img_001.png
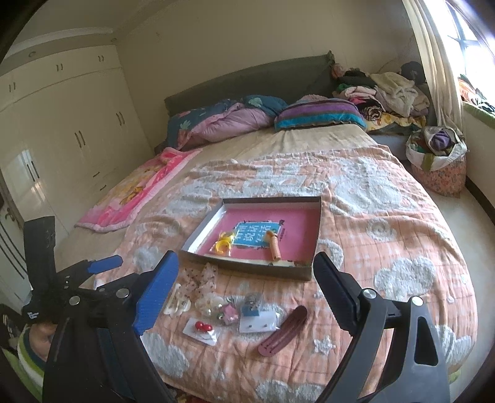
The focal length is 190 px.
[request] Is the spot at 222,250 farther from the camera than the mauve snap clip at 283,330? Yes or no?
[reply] yes
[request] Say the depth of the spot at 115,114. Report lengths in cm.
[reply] 209.7
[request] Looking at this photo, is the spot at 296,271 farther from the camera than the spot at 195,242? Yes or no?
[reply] no
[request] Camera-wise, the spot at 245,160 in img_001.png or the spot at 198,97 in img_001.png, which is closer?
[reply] spot at 245,160 in img_001.png
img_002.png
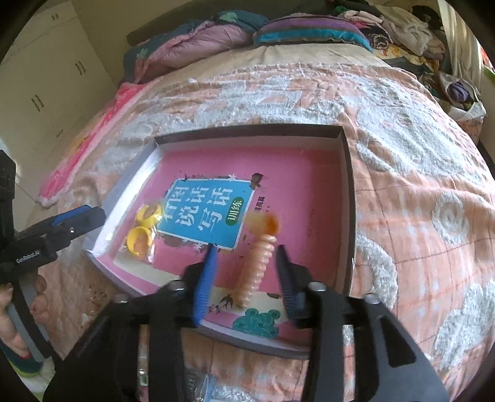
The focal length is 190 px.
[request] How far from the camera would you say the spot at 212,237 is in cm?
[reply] 18.7
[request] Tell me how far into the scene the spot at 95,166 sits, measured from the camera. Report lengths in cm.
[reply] 41.1
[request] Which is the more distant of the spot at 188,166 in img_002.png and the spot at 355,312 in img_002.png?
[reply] spot at 188,166 in img_002.png
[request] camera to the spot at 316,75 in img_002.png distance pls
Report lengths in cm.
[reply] 37.3
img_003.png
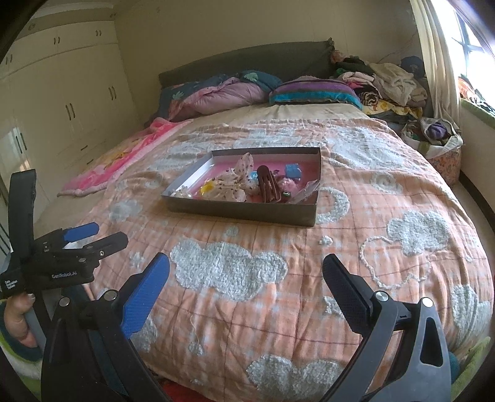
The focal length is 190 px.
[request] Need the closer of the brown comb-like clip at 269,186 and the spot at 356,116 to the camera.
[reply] brown comb-like clip at 269,186
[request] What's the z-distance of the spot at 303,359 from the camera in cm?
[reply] 14.3
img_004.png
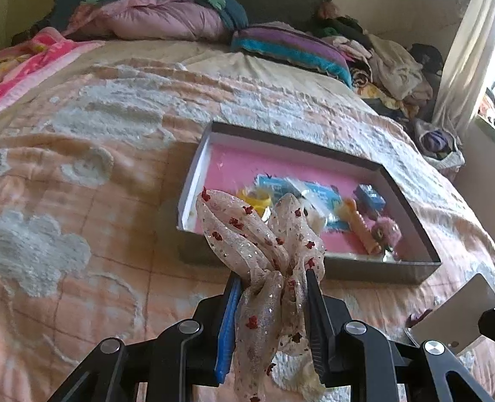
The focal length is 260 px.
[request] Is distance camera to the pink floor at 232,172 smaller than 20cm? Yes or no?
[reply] no
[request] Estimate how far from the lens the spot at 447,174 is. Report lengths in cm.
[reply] 125.9
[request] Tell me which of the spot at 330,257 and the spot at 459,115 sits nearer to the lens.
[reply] spot at 330,257
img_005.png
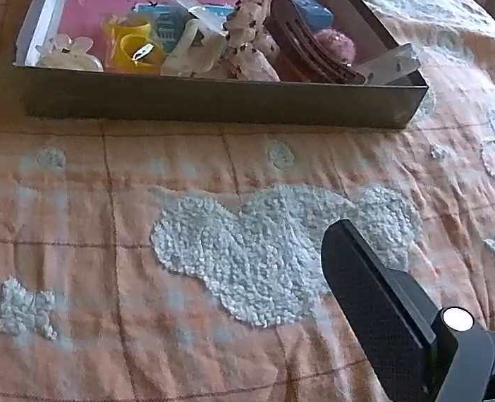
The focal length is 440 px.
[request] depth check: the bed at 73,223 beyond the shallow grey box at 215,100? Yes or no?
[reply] no
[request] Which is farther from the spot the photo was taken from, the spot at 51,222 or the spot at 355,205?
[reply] spot at 355,205
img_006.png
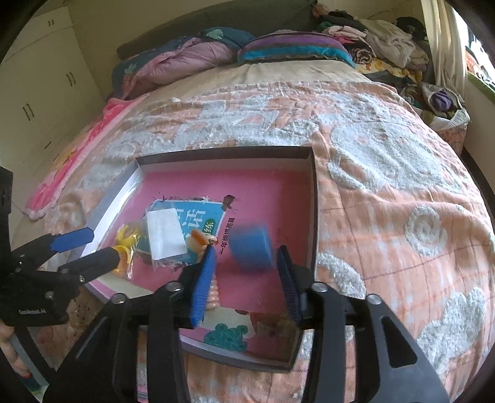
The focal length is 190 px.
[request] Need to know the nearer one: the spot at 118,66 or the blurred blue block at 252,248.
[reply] blurred blue block at 252,248
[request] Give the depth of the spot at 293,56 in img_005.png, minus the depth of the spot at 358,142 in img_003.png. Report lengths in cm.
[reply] -17.2
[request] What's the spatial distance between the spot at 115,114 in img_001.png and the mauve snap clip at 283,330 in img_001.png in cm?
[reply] 311.9
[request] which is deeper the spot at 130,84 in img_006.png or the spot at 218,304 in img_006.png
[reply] spot at 130,84 in img_006.png
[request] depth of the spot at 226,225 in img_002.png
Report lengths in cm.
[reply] 19.1
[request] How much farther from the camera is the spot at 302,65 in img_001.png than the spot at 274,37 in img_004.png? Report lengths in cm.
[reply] 55.9
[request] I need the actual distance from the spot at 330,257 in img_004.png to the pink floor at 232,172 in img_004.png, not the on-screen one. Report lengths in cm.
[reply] 18.1
